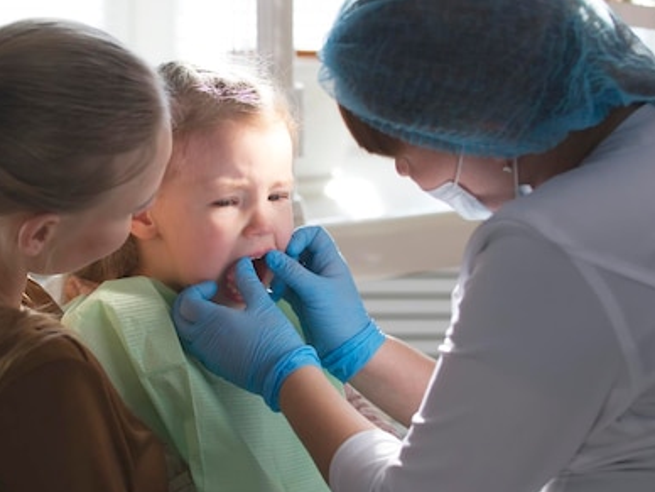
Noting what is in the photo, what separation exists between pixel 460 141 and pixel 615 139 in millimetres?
140

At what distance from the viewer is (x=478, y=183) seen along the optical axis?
1.35 meters

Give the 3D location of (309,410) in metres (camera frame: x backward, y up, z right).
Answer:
(-1.39, -0.16, -0.02)

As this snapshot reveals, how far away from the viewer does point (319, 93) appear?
10.3 ft

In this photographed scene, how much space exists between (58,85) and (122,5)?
1963mm

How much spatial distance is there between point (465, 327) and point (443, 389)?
58 millimetres

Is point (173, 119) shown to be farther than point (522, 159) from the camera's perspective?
Yes

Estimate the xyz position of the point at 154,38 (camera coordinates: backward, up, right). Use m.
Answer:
(-3.21, 0.47, -0.39)

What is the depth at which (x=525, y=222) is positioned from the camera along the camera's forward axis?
1.20 m

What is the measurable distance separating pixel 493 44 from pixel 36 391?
0.50 meters

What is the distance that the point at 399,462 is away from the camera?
1.27 meters

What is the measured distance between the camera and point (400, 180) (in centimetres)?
339

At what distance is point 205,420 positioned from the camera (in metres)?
1.56

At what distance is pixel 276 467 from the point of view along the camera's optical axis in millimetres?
1603

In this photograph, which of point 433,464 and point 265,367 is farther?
point 265,367

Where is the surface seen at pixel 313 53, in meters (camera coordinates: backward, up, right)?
(-3.13, 0.42, -0.03)

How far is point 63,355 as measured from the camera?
1.28 metres

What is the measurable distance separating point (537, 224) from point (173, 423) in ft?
1.80

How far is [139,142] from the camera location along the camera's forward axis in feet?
4.46

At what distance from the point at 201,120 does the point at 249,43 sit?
5.39 feet
